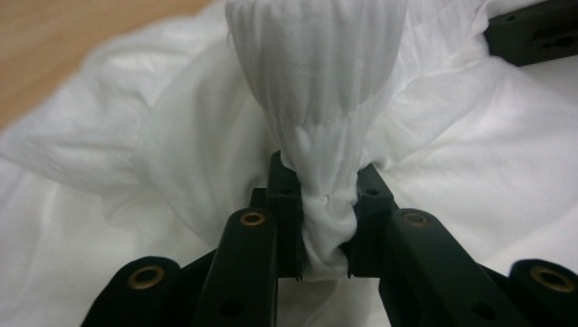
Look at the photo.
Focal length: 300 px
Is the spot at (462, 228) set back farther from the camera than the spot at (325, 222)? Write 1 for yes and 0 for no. 1
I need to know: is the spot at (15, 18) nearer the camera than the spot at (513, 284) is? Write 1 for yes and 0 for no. 0
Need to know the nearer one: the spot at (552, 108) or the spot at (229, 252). The spot at (229, 252)
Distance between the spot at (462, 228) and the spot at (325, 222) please ~9 cm
